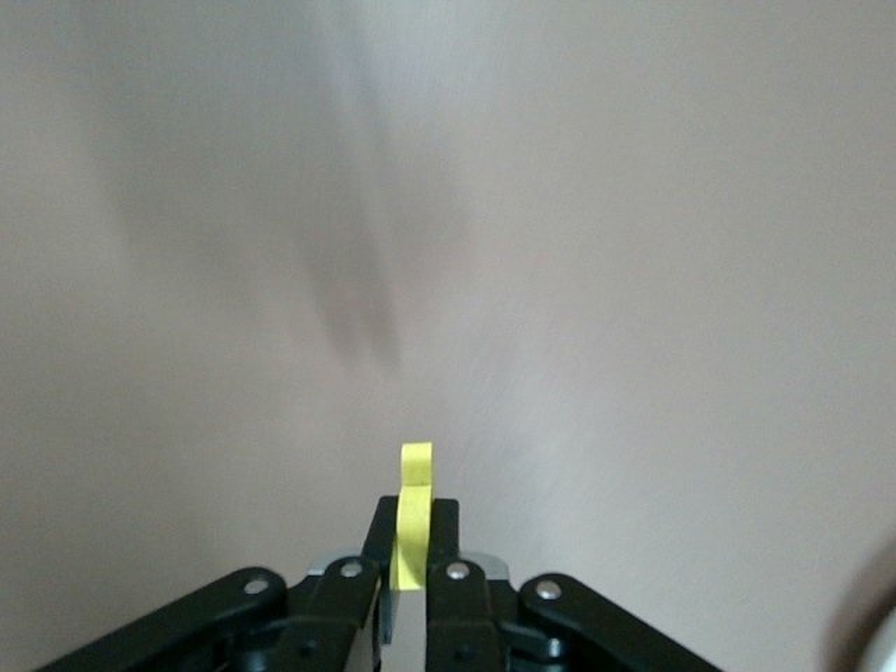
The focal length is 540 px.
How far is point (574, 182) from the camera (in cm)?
21.8
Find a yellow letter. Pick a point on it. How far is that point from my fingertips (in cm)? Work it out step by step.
Where the fingertips would meet: at (418, 547), depth: about 16.4 cm
Yellow letter: at (410, 527), depth: about 13.9 cm
Ahead = object depth - fingertip depth = 13.9 - 16.4 = -2.5 cm
Right of the fingertips: about 0.0 cm
Down from the fingertips: about -1.5 cm
Straight-line distance = sqrt(ahead^2 + right^2 + down^2) = sqrt((-2.5)^2 + 0.0^2 + (-1.5)^2) = 2.9 cm
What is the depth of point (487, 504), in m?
0.252
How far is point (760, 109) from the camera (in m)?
0.216
